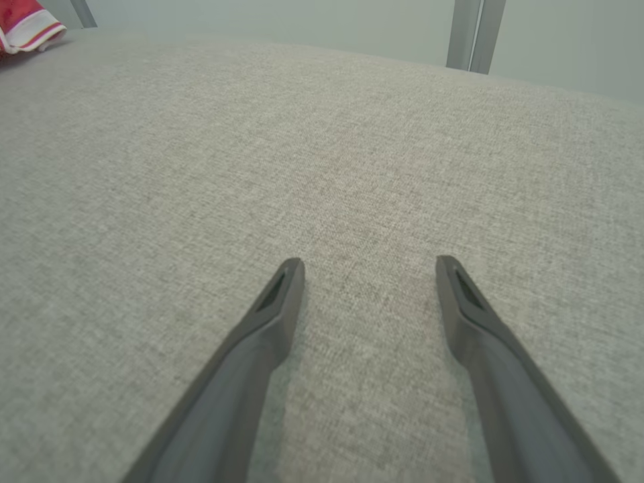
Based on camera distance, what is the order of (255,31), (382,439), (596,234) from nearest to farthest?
(382,439), (596,234), (255,31)

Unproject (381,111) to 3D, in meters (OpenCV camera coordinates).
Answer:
(0.035, -0.076, 0.190)

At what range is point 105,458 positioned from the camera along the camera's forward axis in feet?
0.285

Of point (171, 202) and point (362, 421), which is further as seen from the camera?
point (171, 202)

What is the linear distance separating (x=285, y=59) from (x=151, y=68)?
10.5 centimetres

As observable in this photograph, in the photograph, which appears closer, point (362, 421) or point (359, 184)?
point (362, 421)

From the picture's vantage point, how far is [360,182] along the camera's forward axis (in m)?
0.145

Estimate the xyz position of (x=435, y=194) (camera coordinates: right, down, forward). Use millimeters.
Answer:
(48, -20, 135)

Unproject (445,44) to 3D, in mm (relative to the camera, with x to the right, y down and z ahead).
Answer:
(201, -323, 520)

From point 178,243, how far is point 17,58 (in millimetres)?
389

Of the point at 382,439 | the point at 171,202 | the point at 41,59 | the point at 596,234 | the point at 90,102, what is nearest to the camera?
the point at 382,439

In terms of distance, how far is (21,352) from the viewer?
0.110m

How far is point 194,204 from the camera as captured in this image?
0.145 metres

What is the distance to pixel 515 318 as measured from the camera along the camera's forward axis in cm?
9.5

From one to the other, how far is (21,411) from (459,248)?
0.142m

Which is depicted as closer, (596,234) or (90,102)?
(596,234)

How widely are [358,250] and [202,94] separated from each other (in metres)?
0.171

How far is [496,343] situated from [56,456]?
0.114m

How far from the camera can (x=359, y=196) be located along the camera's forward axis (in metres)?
0.138

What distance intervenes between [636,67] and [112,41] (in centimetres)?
66.0

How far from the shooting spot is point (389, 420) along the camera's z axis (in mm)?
82

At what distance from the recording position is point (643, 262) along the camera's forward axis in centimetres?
10.3

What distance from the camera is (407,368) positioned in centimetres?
8.9
